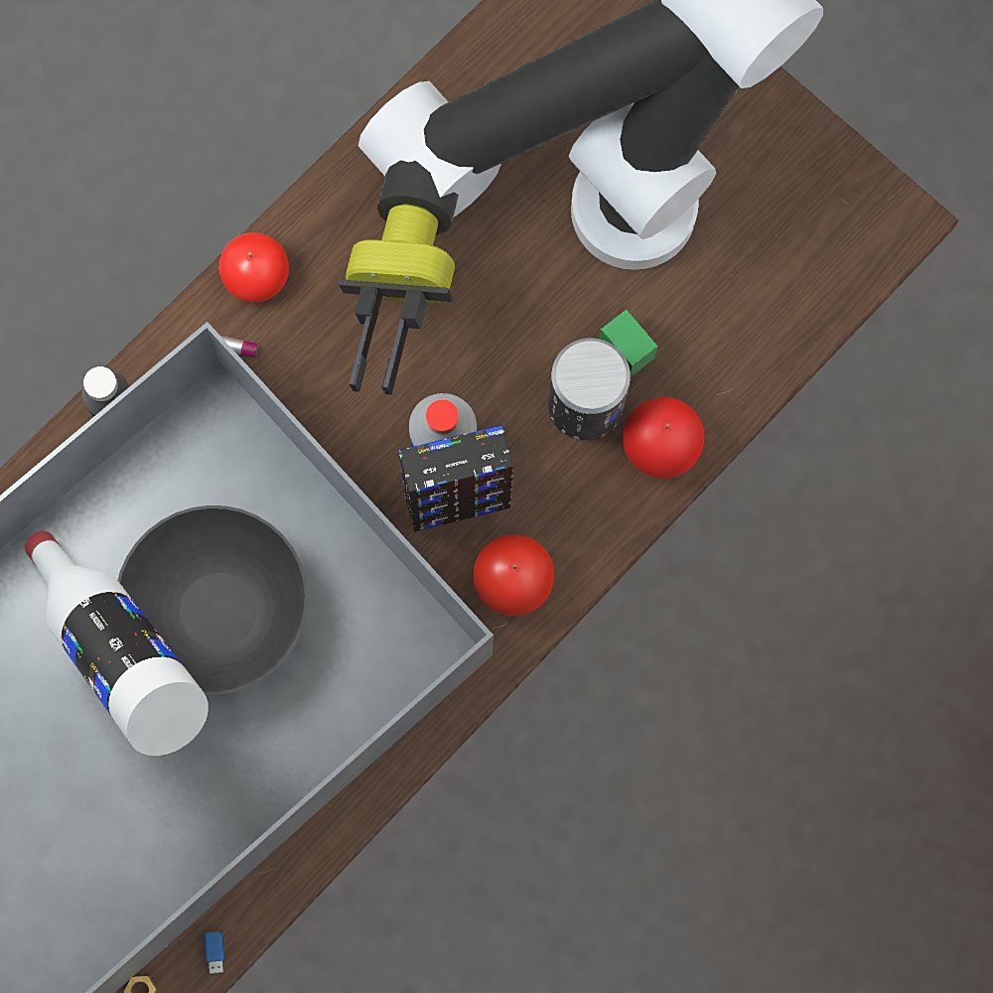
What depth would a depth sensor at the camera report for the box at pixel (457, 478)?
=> About 2.05 metres.
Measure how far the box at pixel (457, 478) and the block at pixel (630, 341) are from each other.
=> About 0.27 metres.
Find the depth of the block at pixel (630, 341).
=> About 2.21 metres.
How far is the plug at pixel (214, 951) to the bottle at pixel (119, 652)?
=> About 0.32 metres.
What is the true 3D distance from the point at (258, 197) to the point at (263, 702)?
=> About 1.12 metres.
